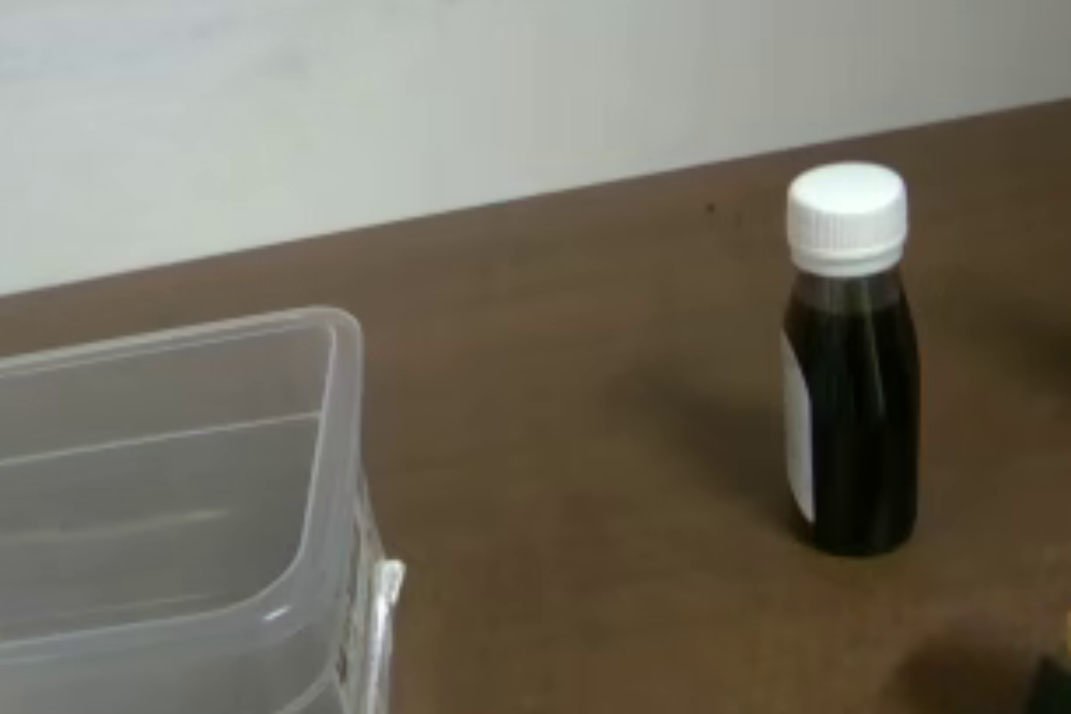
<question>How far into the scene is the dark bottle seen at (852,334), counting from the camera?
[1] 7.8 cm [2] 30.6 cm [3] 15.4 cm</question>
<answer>2</answer>
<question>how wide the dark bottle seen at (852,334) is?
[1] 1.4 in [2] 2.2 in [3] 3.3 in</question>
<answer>1</answer>
